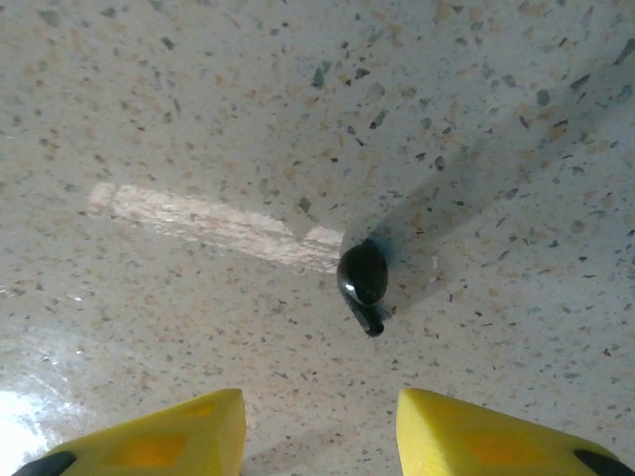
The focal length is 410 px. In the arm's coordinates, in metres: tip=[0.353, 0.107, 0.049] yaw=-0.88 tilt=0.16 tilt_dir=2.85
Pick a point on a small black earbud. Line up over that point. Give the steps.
Small black earbud: pixel (362, 266)
Going straight down, the gripper lands at: (335, 305)
Gap right in the picture ≈ 0.007 m
Gap up in the picture ≈ 0.021 m
Picture right, in the arm's axes = (cos(yaw), sin(yaw)) = (cos(-0.88), sin(-0.88)) = (0.637, -0.771)
Picture up, in the arm's axes = (-sin(yaw), cos(yaw)) = (0.771, 0.637)
Move = gap right · picture right + gap up · picture up = 0.007 · (0.637, -0.771) + 0.021 · (0.771, 0.637) = (0.021, 0.008) m
Goal = tip + move = (0.353, 0.107) + (0.021, 0.008) = (0.374, 0.115) m
Length of the move = √(0.021² + 0.008²) = 0.022 m
Lined up to begin with (within 0.02 m)? 0.022 ≥ 0.02, so no
